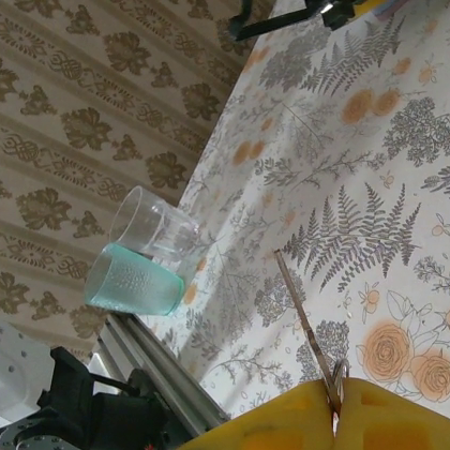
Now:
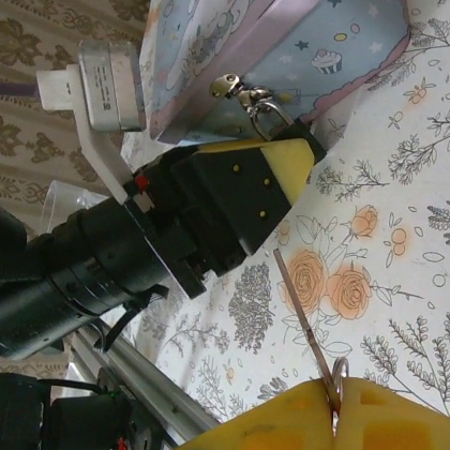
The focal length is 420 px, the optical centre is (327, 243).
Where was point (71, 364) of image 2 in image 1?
[95, 354]
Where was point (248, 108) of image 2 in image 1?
moved
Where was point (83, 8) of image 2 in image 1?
[193, 34]
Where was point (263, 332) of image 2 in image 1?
hidden
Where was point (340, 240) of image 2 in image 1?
[432, 326]
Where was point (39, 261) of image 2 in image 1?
moved
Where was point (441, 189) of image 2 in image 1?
out of view
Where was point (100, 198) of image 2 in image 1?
[173, 211]
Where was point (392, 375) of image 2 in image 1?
out of view
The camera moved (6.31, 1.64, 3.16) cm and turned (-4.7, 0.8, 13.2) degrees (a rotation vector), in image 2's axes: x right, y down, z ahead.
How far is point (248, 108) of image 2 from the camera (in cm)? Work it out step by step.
Same point in image 1: it moved, so can't triangulate
Estimated depth ≈ 23.4 cm
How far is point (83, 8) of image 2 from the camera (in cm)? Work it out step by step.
Same point in image 1: (193, 34)
Lens distortion: too large to triangulate
Estimated depth ≈ 66.6 cm
